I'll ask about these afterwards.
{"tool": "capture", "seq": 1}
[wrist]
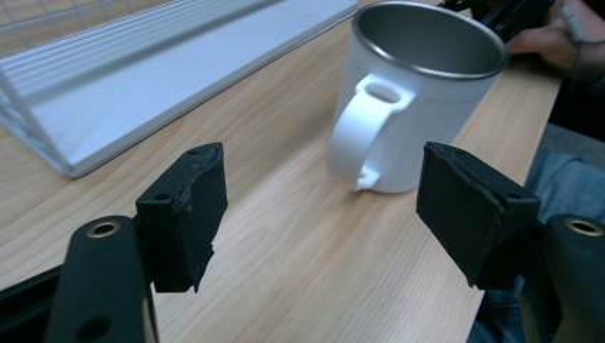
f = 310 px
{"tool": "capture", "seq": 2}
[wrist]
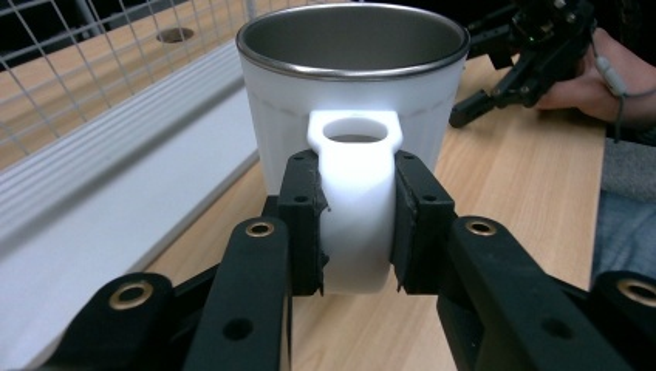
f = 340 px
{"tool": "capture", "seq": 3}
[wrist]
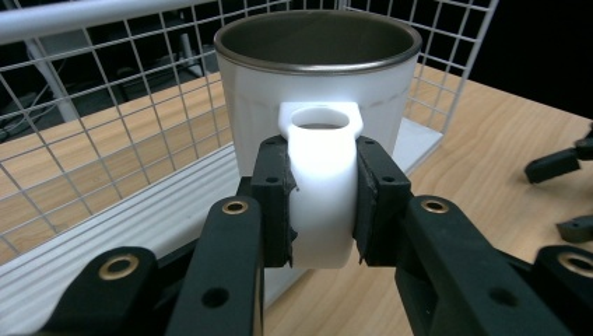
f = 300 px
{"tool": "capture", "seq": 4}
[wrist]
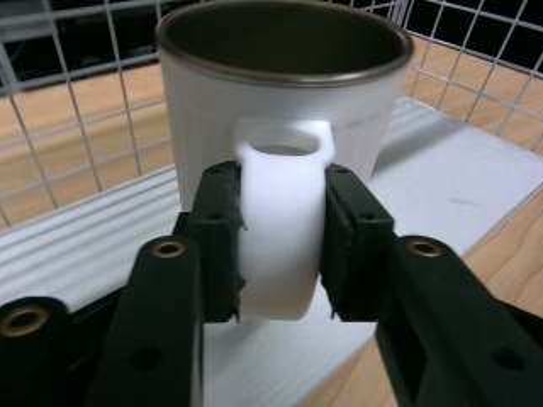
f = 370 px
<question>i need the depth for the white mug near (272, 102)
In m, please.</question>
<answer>It's about 0.091 m away.</answer>
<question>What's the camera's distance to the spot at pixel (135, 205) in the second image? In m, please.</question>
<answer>Estimated at 0.236 m.</answer>
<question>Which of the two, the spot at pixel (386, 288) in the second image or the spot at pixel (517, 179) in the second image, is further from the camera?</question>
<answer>the spot at pixel (517, 179) in the second image</answer>
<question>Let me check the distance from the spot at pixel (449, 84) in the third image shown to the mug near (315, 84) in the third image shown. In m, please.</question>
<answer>Roughly 0.422 m in a straight line.</answer>
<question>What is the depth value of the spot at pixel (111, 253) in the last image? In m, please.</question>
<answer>Depth: 0.173 m.</answer>
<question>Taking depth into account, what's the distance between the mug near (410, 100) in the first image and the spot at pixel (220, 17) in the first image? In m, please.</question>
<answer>Estimated: 0.273 m.</answer>
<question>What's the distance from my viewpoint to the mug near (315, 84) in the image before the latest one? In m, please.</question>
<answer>0.102 m, roughly.</answer>
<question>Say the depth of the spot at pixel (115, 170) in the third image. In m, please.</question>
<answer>It's roughly 0.300 m from the lens.</answer>
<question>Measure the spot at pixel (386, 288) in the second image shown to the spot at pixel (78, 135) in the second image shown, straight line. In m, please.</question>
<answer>About 0.280 m apart.</answer>
